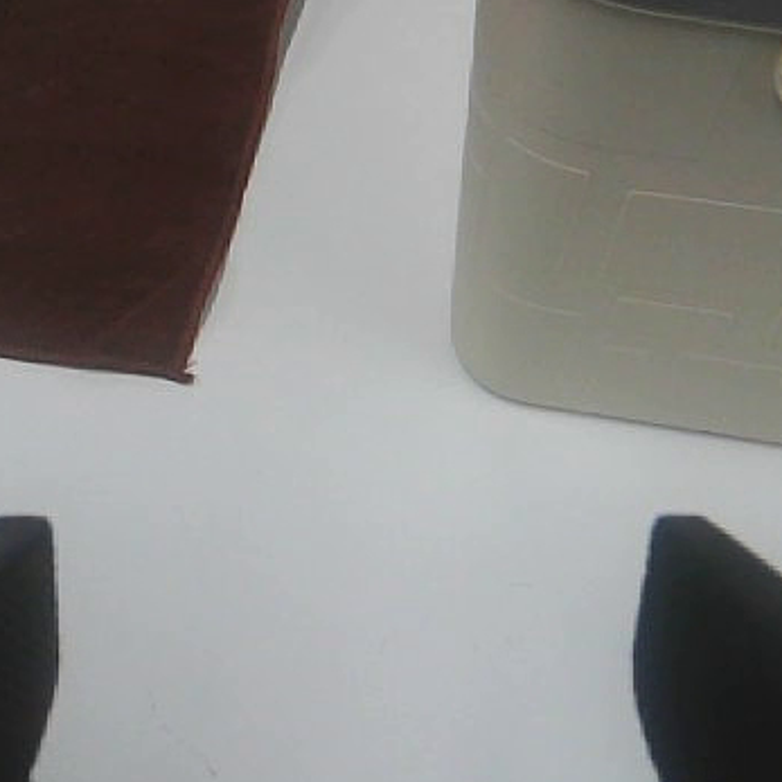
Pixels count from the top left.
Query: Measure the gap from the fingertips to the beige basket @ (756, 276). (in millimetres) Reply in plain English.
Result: The beige basket @ (756, 276) is located 252 millimetres from the end effector's fingertips.
